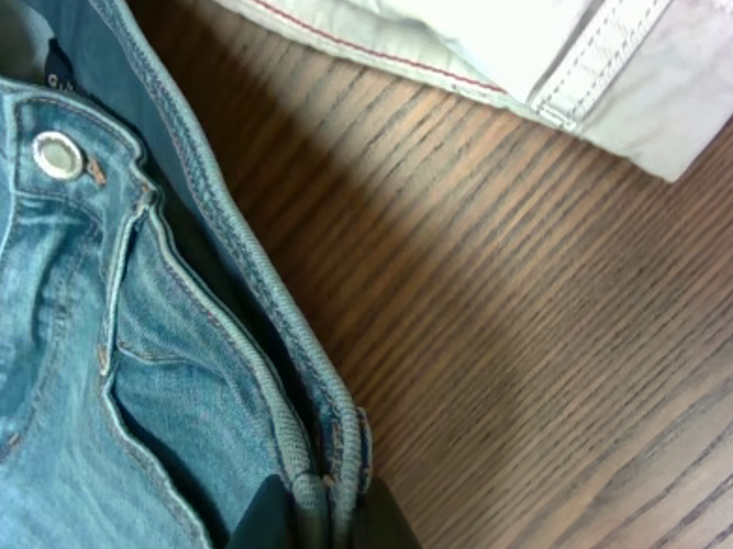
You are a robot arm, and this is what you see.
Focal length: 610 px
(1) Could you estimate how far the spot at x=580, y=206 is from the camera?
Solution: ~7.7 in.
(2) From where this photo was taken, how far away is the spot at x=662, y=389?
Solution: ~7.8 in.
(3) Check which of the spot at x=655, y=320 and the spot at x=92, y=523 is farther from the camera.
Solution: The spot at x=92, y=523.
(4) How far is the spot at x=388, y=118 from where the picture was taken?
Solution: ~8.0 in.
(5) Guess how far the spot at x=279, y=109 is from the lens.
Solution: ~8.3 in.
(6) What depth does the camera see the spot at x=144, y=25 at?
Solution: ~8.6 in.
